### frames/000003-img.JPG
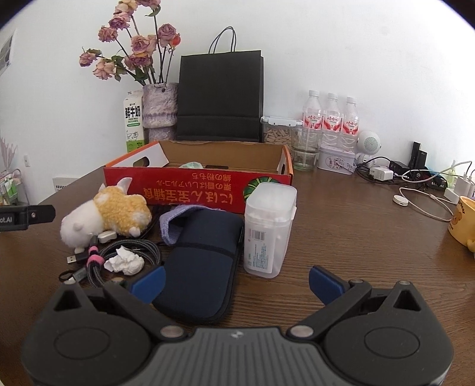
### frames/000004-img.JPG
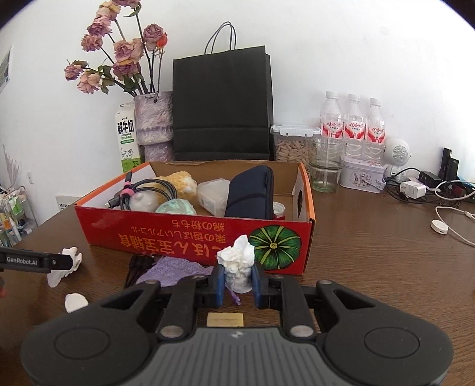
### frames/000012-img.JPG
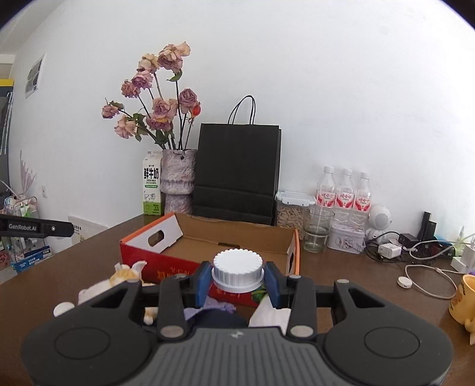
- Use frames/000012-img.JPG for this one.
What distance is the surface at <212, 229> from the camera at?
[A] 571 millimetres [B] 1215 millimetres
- A
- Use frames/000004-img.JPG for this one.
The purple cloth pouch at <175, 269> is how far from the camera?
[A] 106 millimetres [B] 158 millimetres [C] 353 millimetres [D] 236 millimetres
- D
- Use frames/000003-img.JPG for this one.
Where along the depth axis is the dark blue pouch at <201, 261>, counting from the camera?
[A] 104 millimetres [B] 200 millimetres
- B
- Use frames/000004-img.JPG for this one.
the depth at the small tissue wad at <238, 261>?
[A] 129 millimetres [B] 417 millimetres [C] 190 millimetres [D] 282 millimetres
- A
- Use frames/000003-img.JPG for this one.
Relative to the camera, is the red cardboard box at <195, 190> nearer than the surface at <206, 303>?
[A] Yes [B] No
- B
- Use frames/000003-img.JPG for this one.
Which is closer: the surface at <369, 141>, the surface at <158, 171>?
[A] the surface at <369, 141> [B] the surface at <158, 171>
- B
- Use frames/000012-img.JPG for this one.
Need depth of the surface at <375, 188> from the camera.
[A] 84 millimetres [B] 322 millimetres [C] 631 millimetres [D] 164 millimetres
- C
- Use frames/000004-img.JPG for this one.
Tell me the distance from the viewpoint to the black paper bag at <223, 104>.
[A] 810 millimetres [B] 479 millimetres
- B
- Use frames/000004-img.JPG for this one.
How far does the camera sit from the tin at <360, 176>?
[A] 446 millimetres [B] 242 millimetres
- A
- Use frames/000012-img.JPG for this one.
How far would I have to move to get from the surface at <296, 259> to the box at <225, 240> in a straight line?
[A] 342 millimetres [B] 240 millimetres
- B
